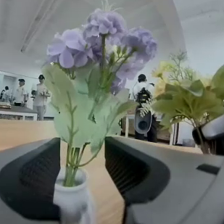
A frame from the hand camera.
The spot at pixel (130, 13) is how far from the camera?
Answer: 2177 millimetres.
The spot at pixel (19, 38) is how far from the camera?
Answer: 2620 millimetres.
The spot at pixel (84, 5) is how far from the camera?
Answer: 1837 millimetres.
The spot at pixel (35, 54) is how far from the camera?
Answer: 3889 millimetres.
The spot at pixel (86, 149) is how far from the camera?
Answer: 456 millimetres.
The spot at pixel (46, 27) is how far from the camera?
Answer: 2418 millimetres.
